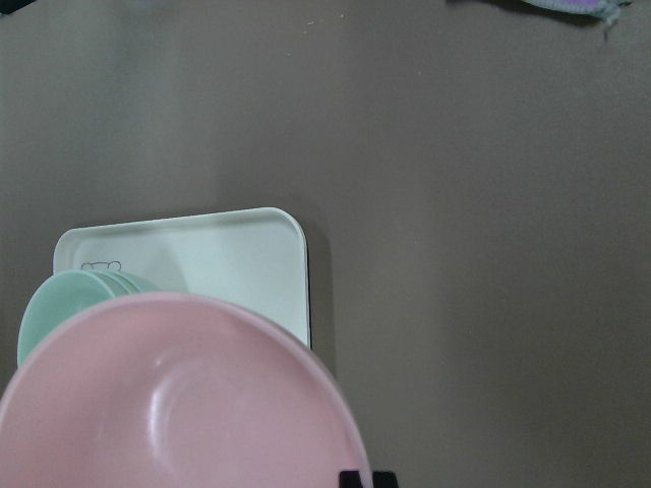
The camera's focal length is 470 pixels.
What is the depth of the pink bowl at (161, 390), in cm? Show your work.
Physical size ≈ 13.2 cm
Edges: (7, 390), (338, 390)
Apparent size = 338 - 7 = 331 px
Distance = focal length · physical size / apparent size = 470 · 13.2 / 331 = 18.7 cm
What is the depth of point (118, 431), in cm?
20.2
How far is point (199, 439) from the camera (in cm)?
20.3
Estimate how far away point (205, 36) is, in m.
0.432
